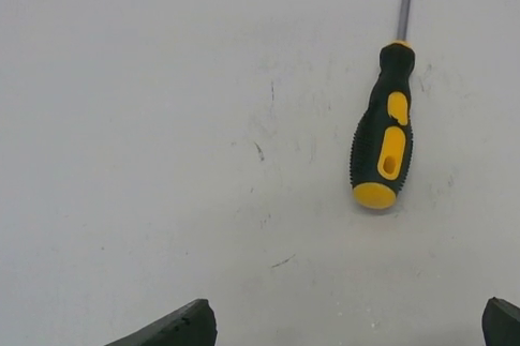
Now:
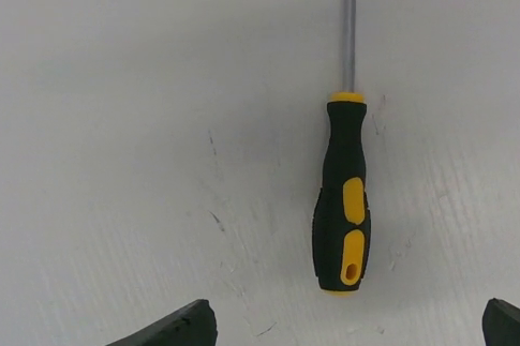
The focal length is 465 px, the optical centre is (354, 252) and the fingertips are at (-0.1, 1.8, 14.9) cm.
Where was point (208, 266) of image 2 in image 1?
[239, 191]
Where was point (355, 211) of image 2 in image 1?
[398, 114]
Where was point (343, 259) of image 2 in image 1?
[381, 150]
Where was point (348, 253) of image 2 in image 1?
[388, 145]
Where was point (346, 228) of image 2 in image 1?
[387, 123]
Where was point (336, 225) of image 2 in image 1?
[377, 124]
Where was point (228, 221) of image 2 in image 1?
[270, 151]
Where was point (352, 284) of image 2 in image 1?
[390, 179]
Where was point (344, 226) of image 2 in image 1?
[385, 122]
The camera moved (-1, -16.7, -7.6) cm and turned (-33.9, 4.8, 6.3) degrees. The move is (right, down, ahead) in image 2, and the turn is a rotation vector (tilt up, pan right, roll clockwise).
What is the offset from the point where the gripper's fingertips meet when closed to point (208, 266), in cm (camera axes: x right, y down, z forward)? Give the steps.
Match in image 1: (239, 191)
Lens distortion: small
Without the rotation = (239, 191) rotated by (33.9, -4.8, -6.3) degrees = (125, -142)
Shift in y = -142 - 266 = -408 px
Pixels from centre = -142 - 252 = -394 px
Depth = (focal length × move down - pixels from centre × move ahead) / shift = (465 × (-16.7) - (-394) × (-7.6)) / (-408) = (-7765.5 - 2994.4) / (-408) = -10759.9 / (-408) = 26.4 cm
Right of the camera = (x - centre x) × depth / focal length = (208 - 354) × 26.4 / 465 = -8.3 cm
Down from the camera = (y - centre y) × depth / focal length = (266 - 252) × 26.4 / 465 = 0.8 cm
Offset = (right, down, depth) - fingertips = (-8.3, 0.8, 26.4) - (-0.1, 1.8, 14.9) = (-8.2, -1.0, 11.5) cm
Is that point where the fingertips would close? no
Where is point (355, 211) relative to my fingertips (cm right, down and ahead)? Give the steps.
Match in image 1: (398, 114)
Lens distortion: small
Without the rotation = (398, 114) rotated by (33.9, -4.8, -6.3) degrees = (326, -313)
Shift in y = -313 - 211 = -524 px
Pixels from centre = -313 - 252 = -565 px
Depth = (focal length × move down - pixels from centre × move ahead) / shift = (465 × (-16.7) - (-565) × (-7.6)) / (-524) = (-7765.5 - 4294) / (-524) = -12059.5 / (-524) = 23.0 cm
Right of the camera = (x - centre x) × depth / focal length = (355 - 354) × 23.0 / 465 = 0.0 cm
Down from the camera = (y - centre y) × depth / focal length = (211 - 252) × 23.0 / 465 = -2.0 cm
Offset = (right, down, depth) - fingertips = (0.0, -2.0, 23.0) - (-0.1, 1.8, 14.9) = (0.1, -3.8, 8.1) cm
Is that point where the fingertips would close? no
